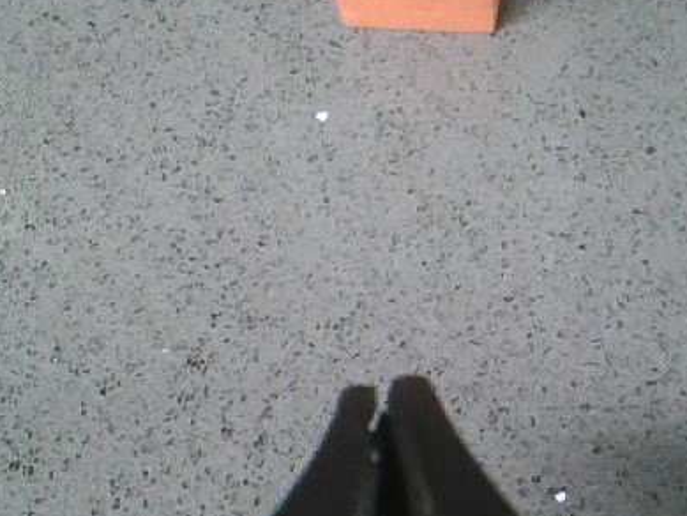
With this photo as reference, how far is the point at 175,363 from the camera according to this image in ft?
0.959

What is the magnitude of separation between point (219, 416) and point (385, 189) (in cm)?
9.4

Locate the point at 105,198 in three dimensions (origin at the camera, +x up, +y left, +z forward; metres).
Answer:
(0.022, 0.088, 0.326)

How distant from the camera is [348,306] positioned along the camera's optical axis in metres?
0.289

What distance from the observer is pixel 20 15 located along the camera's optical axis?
374mm

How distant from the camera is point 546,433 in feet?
0.852

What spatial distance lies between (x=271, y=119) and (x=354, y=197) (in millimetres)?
49

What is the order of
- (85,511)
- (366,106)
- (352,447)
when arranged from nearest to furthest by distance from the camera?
(352,447) → (85,511) → (366,106)

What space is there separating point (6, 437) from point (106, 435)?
34mm

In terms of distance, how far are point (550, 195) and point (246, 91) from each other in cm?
12.4

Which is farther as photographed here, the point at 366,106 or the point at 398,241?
the point at 366,106

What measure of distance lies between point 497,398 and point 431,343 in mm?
27

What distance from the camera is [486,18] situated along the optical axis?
31.8 cm

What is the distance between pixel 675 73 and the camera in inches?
11.92

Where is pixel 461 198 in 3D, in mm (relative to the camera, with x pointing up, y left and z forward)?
(20, -41, 298)

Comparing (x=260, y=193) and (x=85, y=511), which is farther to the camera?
(x=260, y=193)

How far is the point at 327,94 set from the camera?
32.7cm

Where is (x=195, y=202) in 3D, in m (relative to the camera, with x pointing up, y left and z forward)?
(0.020, 0.054, 0.318)

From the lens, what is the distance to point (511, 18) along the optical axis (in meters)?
0.327

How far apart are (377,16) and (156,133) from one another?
9.6 cm

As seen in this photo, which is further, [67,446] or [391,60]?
[391,60]

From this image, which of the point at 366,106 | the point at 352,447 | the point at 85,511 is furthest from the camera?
the point at 366,106

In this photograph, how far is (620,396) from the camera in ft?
0.854
